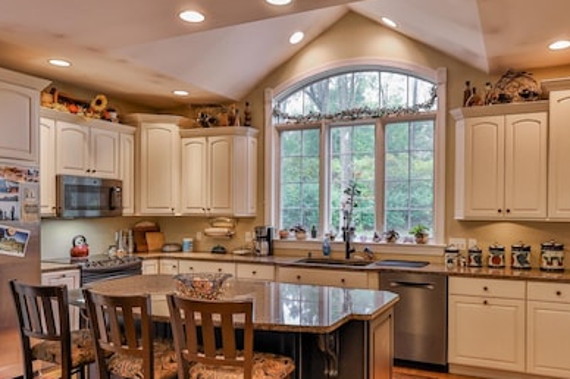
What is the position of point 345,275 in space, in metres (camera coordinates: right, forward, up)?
(0.57, 4.29, -0.80)

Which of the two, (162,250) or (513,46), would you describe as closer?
(513,46)

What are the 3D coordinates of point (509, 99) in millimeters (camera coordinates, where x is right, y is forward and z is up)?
(1956, 4060, 783)

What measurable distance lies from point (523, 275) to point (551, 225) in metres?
0.73

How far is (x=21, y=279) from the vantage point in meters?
3.78

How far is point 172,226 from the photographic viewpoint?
6.06 m

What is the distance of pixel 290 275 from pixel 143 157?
2.24 metres

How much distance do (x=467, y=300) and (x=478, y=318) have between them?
16 cm

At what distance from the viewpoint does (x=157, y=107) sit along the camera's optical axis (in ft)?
20.1

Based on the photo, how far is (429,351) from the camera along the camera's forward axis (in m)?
3.95

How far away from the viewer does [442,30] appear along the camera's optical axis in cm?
396

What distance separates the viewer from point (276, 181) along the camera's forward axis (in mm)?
5594

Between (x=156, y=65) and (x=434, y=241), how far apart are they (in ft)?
10.3

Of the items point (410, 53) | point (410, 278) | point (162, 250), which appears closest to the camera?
point (410, 278)

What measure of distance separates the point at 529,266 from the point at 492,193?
2.40 feet

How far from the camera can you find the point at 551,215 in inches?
150

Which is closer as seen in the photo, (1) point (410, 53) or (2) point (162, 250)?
(1) point (410, 53)

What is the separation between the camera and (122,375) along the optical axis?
2270 millimetres

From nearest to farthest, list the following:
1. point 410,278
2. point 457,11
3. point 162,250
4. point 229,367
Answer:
point 229,367, point 457,11, point 410,278, point 162,250

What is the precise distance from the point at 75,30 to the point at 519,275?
379cm

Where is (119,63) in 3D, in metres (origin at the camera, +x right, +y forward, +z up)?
(-1.45, 4.33, 1.10)

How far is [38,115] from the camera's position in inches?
162
